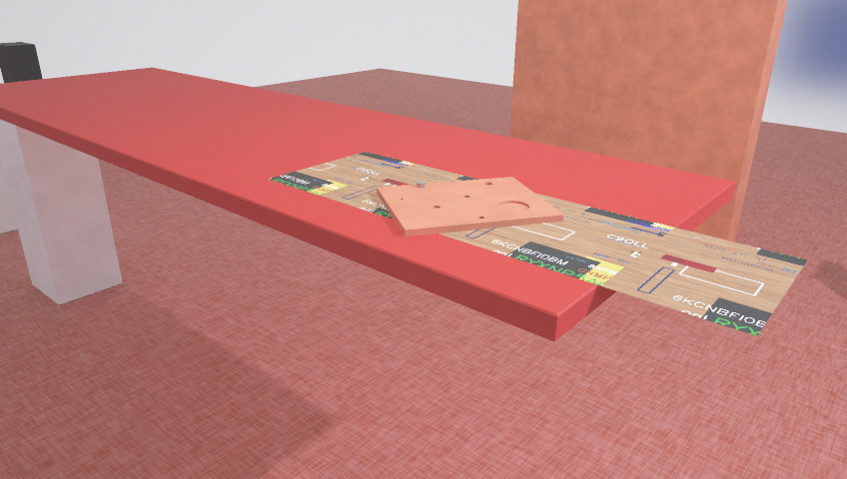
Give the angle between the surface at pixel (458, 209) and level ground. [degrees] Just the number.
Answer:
0
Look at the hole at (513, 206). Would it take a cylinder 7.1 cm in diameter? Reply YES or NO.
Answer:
NO
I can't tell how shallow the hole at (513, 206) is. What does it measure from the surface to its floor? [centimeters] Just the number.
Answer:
0.3
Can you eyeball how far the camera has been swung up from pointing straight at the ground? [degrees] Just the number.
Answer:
67
